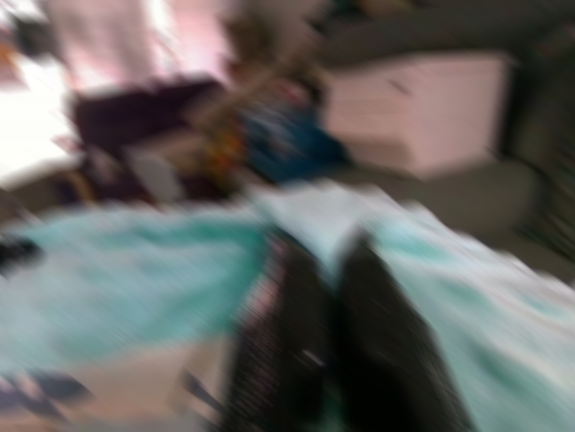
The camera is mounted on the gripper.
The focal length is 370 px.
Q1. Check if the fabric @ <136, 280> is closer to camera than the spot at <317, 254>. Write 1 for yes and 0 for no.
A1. 0

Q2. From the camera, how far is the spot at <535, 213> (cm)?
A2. Approx. 96.0 centimeters.

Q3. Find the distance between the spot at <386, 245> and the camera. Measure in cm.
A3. Approx. 11.1 centimeters.

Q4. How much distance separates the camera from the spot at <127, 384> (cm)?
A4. Approx. 12.1 centimeters.

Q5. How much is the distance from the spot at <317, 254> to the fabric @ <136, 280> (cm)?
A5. Approx. 7.5 centimeters.

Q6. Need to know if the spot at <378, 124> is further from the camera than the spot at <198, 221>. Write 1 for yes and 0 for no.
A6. 1

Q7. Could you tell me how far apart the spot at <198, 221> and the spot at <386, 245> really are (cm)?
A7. Approx. 6.4 centimeters.

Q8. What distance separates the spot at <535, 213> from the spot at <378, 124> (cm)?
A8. Approx. 47.3 centimeters.

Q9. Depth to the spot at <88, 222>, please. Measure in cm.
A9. Approx. 21.3 centimeters.

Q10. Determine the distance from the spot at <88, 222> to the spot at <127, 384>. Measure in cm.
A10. Approx. 12.3 centimeters.

